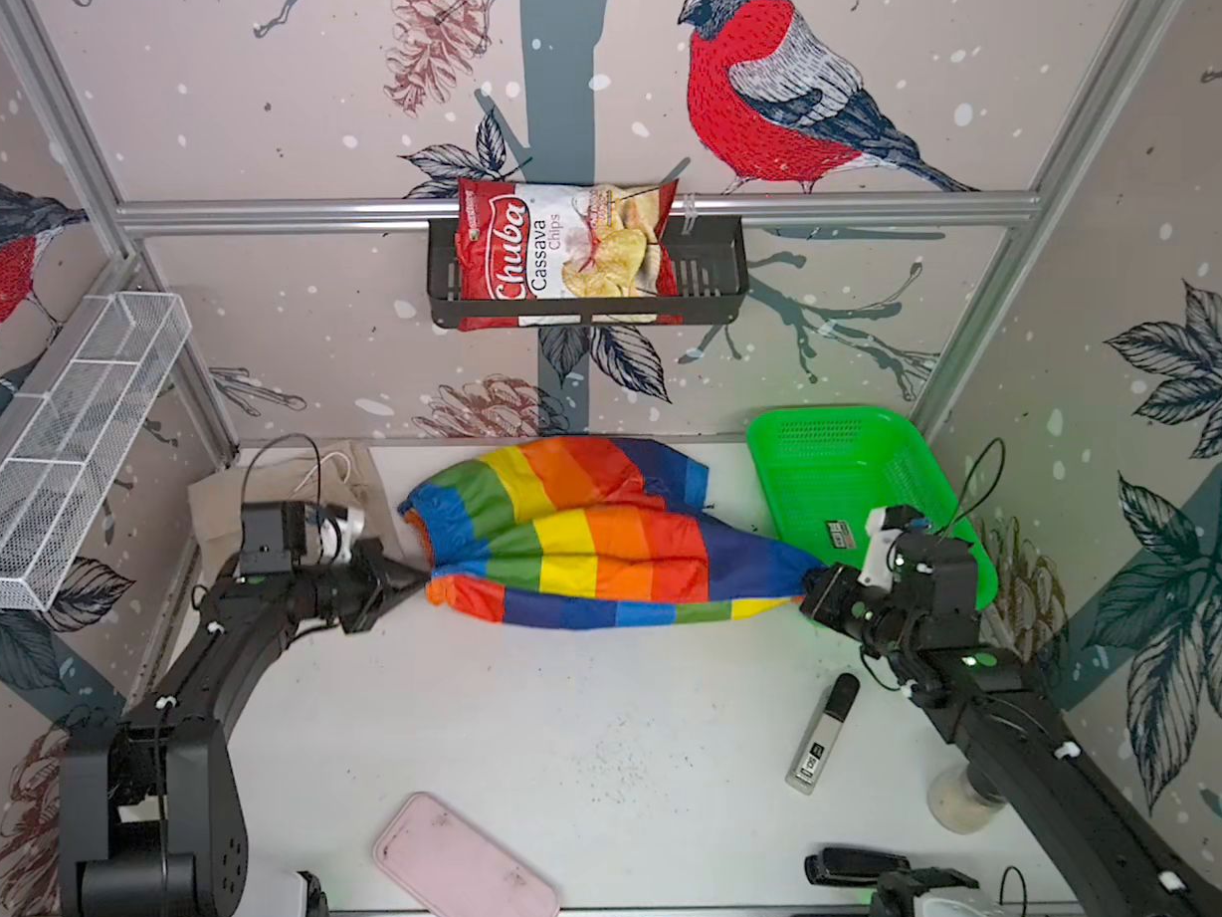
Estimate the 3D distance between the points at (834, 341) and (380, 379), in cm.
74.1
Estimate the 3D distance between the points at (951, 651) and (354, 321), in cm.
90.0
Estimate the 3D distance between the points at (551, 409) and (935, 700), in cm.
80.1
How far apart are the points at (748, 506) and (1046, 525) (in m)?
0.393
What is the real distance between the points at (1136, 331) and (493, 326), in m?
0.740
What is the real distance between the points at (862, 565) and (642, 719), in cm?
33.9
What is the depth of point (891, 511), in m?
0.759
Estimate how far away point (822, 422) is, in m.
1.174
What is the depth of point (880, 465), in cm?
117.7
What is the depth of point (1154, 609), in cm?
79.6
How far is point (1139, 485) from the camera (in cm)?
82.0
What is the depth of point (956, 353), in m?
1.133
